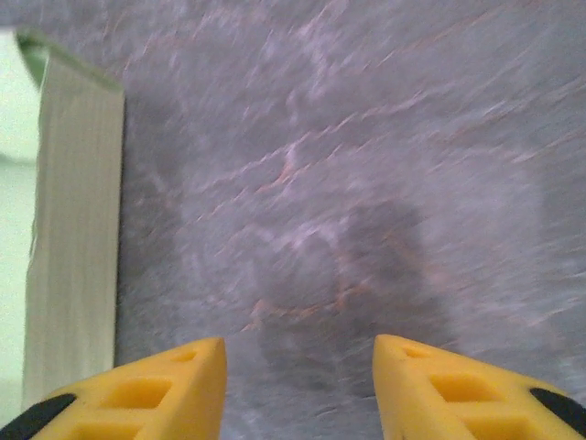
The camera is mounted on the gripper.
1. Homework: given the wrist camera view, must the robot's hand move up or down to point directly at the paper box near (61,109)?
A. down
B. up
B.
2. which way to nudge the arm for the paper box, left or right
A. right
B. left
B.
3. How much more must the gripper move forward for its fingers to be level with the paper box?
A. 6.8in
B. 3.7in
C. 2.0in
C.
